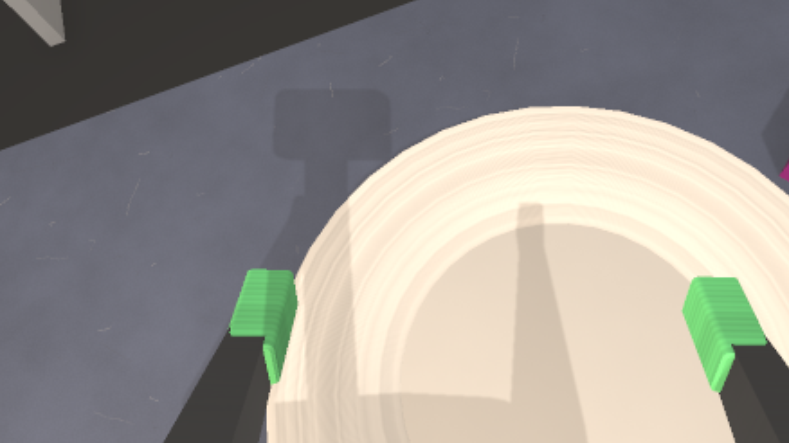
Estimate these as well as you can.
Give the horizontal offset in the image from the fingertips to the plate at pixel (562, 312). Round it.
right 4 cm
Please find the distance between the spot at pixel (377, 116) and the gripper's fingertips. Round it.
about 20 cm
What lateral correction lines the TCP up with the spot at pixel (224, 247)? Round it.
left 11 cm
